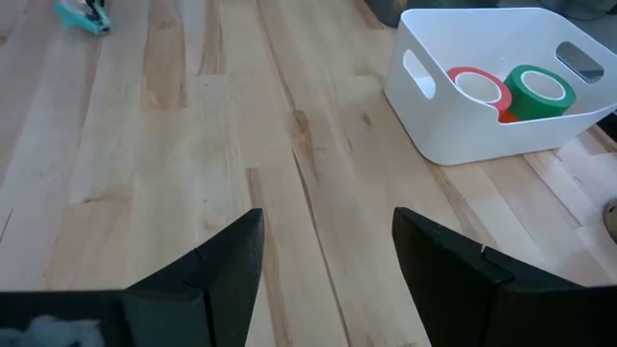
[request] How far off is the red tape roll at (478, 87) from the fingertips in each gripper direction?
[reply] 14.9 centimetres to the right, 2.9 centimetres up and 20.5 centimetres forward, gripper frame.
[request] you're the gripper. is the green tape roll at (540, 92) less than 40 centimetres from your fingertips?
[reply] yep
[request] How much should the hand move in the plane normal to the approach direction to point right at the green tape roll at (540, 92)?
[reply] The alignment correction needed for the green tape roll at (540, 92) in gripper coordinates is 21.4 centimetres to the right and 2.4 centimetres up.
